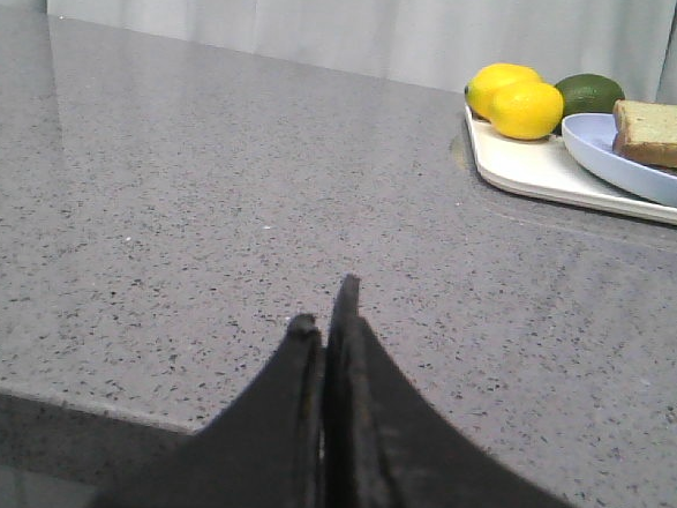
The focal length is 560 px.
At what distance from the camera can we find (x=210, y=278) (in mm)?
271

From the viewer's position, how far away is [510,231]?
37.1cm

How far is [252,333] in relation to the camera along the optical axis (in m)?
0.24

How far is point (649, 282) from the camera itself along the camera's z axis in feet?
1.11

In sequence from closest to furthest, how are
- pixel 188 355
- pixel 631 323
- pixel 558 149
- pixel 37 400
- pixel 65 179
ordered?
1. pixel 37 400
2. pixel 188 355
3. pixel 631 323
4. pixel 65 179
5. pixel 558 149

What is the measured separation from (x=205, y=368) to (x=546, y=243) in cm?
23.9

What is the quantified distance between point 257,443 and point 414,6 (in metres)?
0.73

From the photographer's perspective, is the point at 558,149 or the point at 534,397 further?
the point at 558,149

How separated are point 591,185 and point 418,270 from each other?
24.5cm

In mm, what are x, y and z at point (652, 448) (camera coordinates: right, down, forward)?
(117, 73, 218)

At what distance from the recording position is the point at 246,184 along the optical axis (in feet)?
1.23

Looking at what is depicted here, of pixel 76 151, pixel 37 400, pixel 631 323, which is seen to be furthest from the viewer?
pixel 76 151

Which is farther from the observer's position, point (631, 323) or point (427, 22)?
point (427, 22)

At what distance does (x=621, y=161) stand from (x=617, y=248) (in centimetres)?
9.6

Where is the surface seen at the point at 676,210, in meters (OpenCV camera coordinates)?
(0.245, -0.032, 0.413)

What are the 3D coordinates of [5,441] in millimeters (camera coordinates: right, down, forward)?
(-114, 64, 198)

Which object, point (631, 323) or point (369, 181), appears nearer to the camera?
point (631, 323)

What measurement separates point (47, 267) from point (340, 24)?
1.873 ft

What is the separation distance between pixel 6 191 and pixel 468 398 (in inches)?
10.62

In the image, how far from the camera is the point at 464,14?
704mm

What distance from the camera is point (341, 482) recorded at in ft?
0.29

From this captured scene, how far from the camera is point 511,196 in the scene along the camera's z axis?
1.408 feet

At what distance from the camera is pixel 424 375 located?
23.4 centimetres
